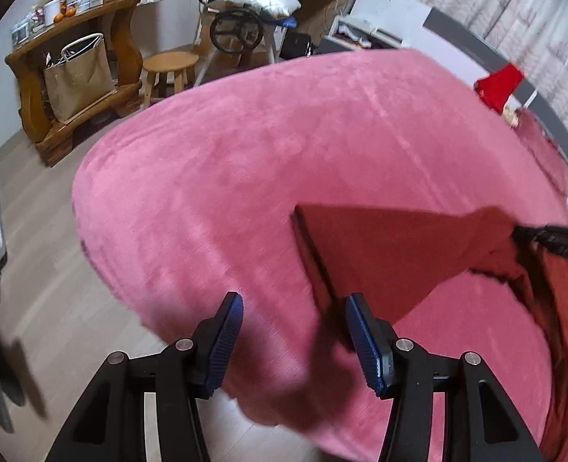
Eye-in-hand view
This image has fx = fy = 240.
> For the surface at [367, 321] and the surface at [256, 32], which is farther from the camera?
the surface at [256, 32]
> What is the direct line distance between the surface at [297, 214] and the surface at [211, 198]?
6.0 centimeters
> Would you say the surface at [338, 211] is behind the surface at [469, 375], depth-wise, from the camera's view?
yes
